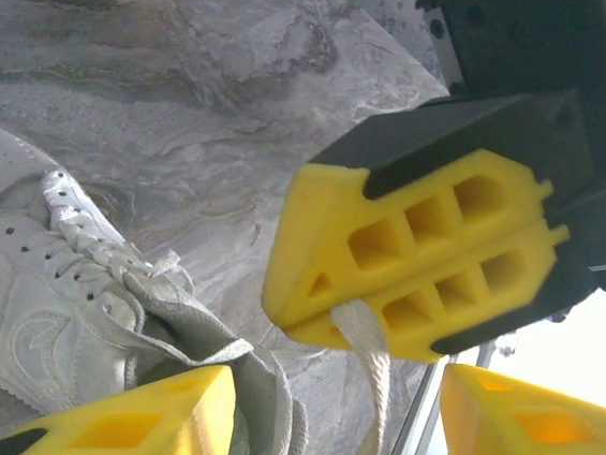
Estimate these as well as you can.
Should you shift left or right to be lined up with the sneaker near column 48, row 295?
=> left
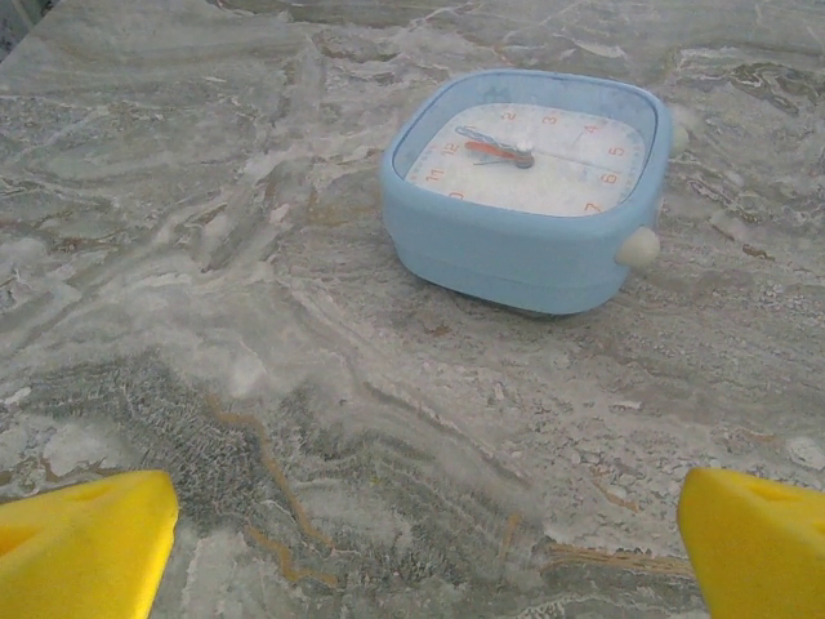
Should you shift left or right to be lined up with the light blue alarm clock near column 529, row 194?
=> right
